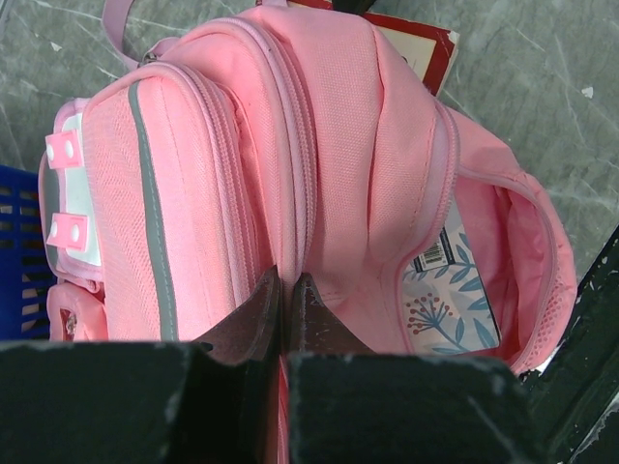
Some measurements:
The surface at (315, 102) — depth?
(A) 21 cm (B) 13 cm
B
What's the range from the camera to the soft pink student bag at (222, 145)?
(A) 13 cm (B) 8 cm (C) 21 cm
A
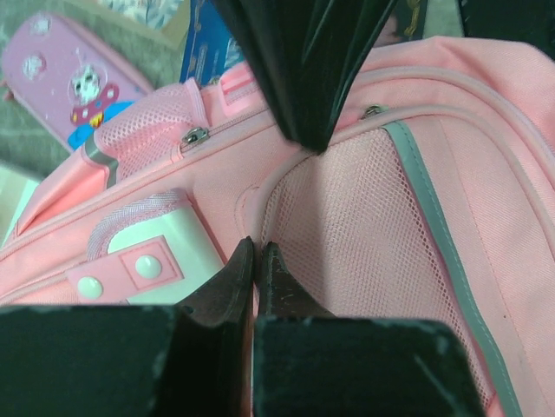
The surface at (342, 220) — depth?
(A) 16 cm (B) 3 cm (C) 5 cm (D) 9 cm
A
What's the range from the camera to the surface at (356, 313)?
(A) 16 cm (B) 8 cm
A
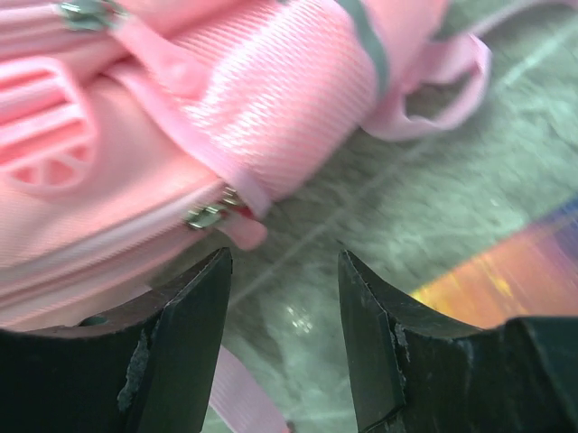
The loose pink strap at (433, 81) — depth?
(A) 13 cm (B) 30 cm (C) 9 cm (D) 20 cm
D
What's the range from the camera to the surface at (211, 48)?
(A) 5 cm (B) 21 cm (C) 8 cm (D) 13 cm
D
